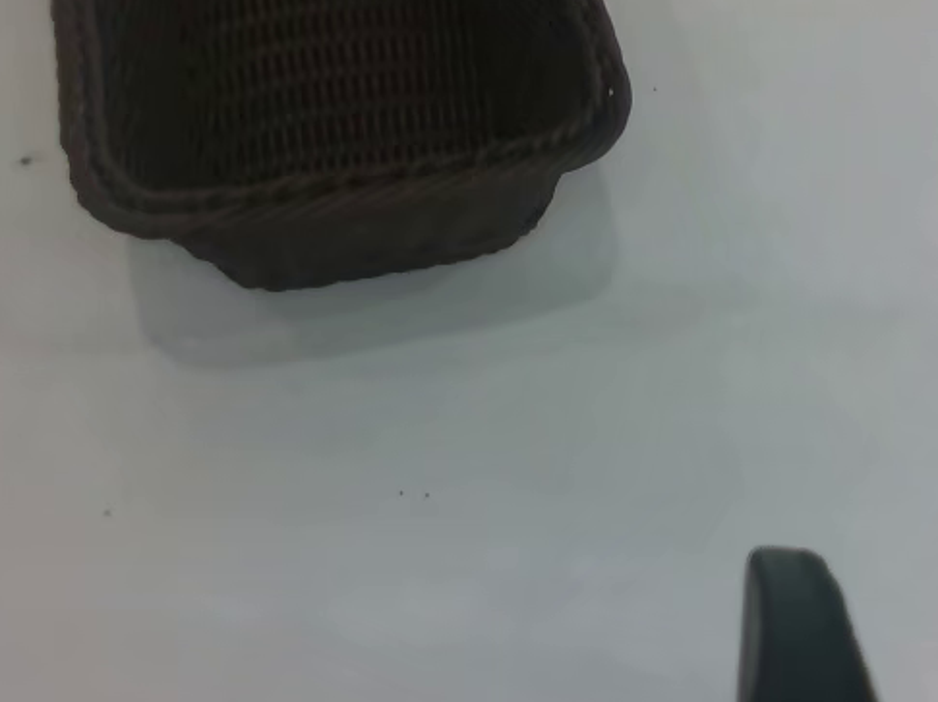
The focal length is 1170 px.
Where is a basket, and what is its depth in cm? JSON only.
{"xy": [337, 74], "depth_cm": 52.4}
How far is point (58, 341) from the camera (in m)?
0.47
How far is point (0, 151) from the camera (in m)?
0.51
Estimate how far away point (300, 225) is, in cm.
40.0
